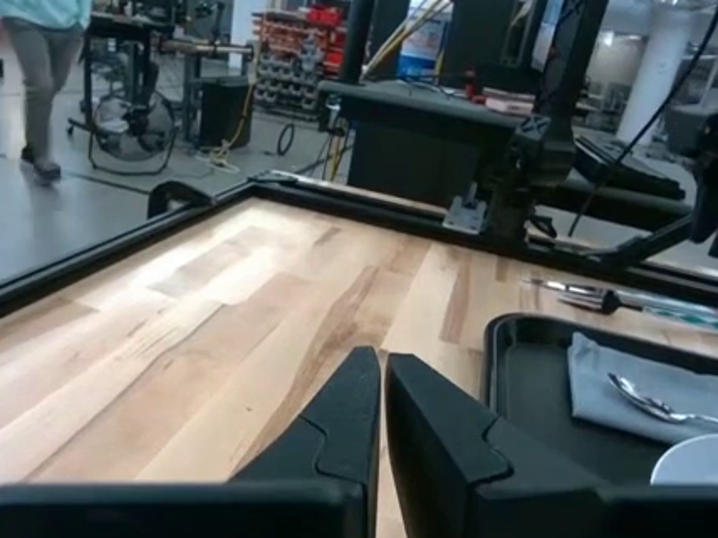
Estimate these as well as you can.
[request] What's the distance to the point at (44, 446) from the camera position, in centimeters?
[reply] Roughly 28.6 centimeters
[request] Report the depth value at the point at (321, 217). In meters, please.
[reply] Roughly 0.743 meters
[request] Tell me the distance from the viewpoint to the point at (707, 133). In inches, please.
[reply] Roughly 19.8 inches
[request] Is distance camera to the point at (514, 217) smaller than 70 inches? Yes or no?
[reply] Yes
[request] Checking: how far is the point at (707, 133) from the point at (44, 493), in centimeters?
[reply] Roughly 59.3 centimeters
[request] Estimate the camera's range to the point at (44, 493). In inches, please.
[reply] Roughly 1.3 inches
